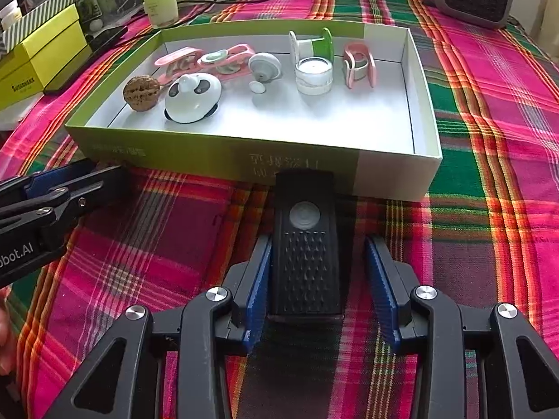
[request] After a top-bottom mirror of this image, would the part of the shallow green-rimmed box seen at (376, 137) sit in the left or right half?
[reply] right
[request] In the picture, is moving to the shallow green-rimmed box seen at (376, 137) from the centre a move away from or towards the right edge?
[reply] towards
